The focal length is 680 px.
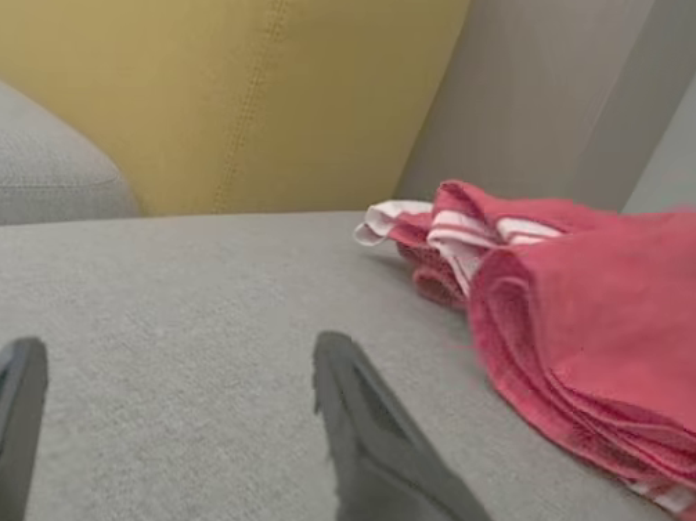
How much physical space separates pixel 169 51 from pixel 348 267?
0.336 m

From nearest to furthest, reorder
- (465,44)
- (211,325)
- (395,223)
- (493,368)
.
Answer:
(211,325)
(493,368)
(395,223)
(465,44)

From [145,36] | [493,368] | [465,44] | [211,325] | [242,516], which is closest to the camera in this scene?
[242,516]

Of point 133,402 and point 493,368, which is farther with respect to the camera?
point 493,368

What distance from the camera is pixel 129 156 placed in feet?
2.157

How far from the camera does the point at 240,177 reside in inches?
24.69

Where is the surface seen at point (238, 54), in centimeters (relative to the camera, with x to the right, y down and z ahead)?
(-9.4, -17.8, 58.8)

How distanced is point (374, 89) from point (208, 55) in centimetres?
17.2

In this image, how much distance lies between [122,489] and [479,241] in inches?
8.39

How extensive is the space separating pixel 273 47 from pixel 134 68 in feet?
0.499

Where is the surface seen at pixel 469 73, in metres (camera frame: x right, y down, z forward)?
(0.126, -0.203, 0.807)

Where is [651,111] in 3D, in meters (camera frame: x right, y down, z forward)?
(0.329, -0.165, 0.866)

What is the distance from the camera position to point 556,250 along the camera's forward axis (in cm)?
31.1

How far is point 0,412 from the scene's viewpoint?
0.079 m

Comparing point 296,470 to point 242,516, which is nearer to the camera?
point 242,516

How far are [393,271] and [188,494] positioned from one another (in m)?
0.250

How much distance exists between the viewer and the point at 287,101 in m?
0.615

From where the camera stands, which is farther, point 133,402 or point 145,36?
point 145,36

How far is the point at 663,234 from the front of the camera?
1.199 ft

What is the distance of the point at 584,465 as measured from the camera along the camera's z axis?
0.280 m

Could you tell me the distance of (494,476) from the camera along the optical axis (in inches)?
9.76

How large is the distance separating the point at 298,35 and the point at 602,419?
0.423 metres

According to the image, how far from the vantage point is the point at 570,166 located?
2.522ft
